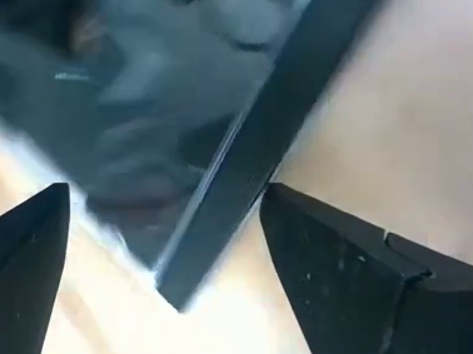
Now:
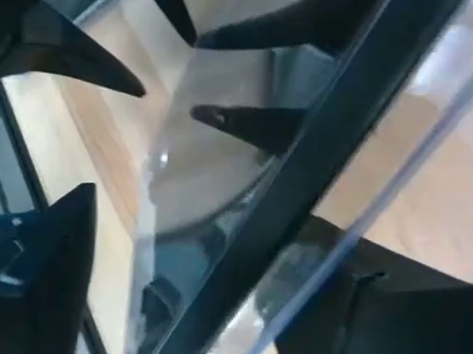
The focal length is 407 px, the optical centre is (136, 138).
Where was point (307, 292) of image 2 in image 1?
on the gripper
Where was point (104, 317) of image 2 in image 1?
out of view
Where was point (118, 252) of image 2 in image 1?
out of view
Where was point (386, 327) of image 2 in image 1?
on the gripper
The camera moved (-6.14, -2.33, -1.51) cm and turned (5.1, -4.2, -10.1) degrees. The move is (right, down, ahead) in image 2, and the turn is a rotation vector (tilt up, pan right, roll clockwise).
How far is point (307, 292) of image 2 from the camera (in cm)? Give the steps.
Match in image 1: it moves with the camera, so can't triangulate
Depth ~ 7.1 cm
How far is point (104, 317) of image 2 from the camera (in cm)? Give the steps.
Match in image 1: out of view, so can't triangulate
Depth ~ 25.4 cm
